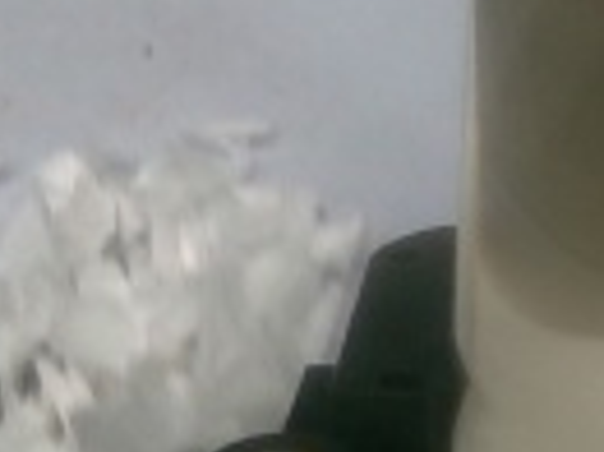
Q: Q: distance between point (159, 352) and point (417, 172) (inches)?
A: 3.5 inches
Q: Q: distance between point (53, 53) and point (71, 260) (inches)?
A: 3.5 inches
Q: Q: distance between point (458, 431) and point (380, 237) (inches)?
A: 7.4 inches
